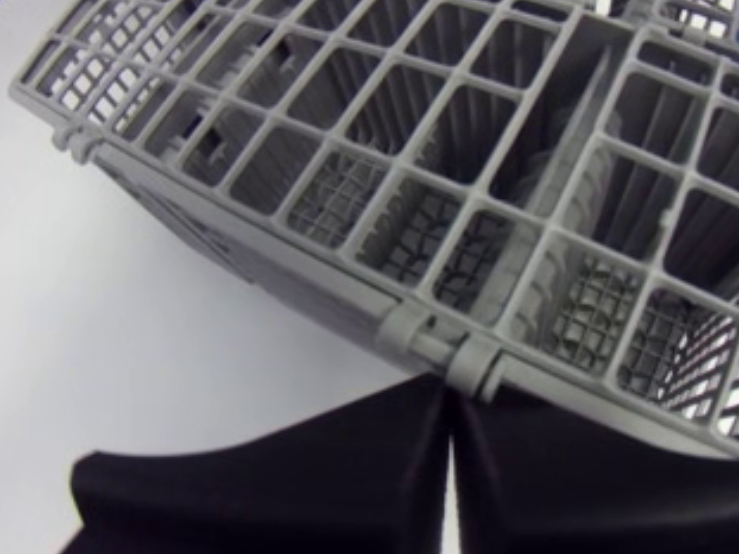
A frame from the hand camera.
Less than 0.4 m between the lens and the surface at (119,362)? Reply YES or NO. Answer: YES.
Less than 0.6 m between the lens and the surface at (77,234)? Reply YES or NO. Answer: YES.
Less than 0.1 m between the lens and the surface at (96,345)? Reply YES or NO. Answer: NO.
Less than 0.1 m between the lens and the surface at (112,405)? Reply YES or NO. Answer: NO.
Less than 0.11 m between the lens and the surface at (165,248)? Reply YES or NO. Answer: NO.
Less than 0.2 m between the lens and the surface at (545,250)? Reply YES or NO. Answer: YES.
